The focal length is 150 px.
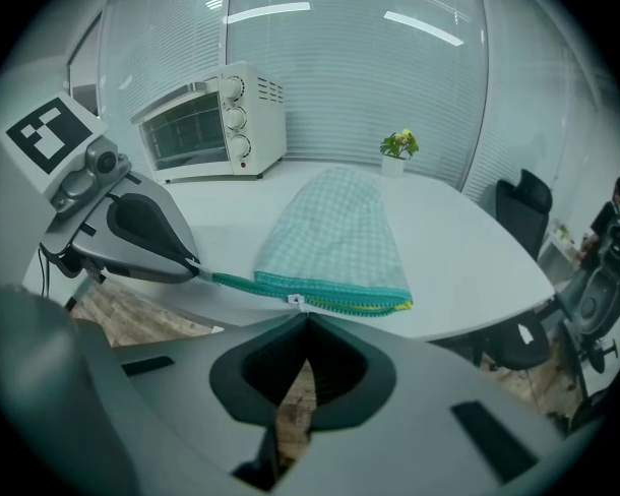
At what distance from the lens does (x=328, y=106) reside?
0.42m

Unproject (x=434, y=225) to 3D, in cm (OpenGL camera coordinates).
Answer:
(21.7, 3.8, -22.4)

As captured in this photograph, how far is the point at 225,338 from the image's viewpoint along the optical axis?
61 mm

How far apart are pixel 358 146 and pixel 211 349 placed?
65.9cm

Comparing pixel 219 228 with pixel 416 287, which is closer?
pixel 416 287

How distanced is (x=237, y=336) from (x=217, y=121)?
411mm

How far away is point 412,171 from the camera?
1.745 ft

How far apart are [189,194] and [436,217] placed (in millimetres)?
549

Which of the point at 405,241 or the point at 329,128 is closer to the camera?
the point at 405,241

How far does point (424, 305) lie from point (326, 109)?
24.50 inches

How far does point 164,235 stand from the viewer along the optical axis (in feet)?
0.31

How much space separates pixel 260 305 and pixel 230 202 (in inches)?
8.80

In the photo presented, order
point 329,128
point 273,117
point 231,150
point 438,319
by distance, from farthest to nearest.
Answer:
point 329,128
point 273,117
point 231,150
point 438,319

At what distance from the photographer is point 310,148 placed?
52.3cm

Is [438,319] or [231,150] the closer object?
[438,319]

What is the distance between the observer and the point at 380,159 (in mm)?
521

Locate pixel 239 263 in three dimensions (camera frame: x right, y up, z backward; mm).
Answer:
(-76, -17, -157)

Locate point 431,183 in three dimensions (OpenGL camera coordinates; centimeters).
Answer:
(44.1, 23.0, -44.7)

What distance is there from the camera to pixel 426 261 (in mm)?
157

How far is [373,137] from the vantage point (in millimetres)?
473

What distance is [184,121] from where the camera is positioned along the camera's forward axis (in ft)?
0.79

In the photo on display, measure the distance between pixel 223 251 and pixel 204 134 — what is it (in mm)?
332

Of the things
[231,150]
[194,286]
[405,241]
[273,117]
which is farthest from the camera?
[273,117]
